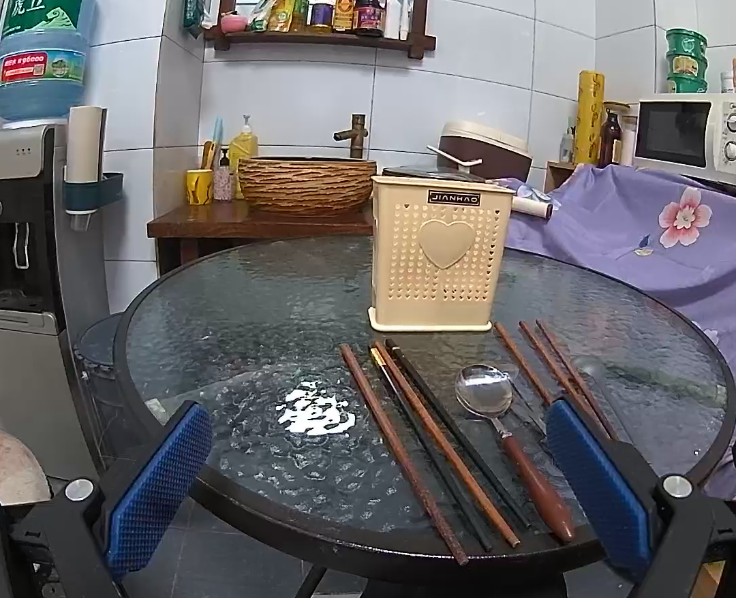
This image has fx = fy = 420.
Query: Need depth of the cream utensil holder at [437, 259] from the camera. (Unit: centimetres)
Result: About 41.4 cm.
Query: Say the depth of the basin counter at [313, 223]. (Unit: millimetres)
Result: About 968 mm.
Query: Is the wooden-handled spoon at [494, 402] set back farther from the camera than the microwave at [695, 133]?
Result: No.
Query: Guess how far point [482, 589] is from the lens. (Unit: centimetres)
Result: About 23.3 cm.
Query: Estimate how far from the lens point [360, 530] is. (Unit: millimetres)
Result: About 196 mm.
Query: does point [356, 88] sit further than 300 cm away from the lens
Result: No.
